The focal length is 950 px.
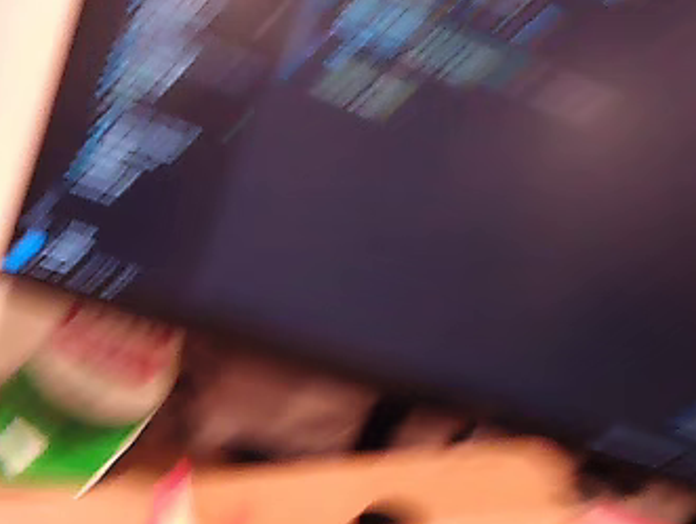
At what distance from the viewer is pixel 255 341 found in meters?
0.525

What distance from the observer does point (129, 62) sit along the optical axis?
47.9 centimetres

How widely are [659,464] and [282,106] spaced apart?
326mm

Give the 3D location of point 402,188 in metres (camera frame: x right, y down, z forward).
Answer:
(0.029, -0.039, 0.524)

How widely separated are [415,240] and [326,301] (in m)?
0.059

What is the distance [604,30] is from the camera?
53.3cm

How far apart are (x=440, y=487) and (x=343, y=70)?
224 millimetres

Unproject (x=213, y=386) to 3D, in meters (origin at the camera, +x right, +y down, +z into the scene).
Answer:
(-0.093, 0.086, 0.651)

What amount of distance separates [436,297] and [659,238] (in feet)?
0.447

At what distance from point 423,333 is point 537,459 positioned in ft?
0.313

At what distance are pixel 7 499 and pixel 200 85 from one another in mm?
243

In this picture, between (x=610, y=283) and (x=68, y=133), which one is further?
(x=610, y=283)

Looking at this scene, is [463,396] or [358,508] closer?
[358,508]

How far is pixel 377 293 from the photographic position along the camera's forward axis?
53.3 cm

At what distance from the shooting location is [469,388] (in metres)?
0.558

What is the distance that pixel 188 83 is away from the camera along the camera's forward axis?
1.600 feet

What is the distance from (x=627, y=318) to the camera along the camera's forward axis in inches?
22.53

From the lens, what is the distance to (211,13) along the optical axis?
484 millimetres

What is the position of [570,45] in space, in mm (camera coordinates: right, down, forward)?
(118, -114, 531)

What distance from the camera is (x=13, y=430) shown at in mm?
546

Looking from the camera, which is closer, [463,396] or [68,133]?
[68,133]
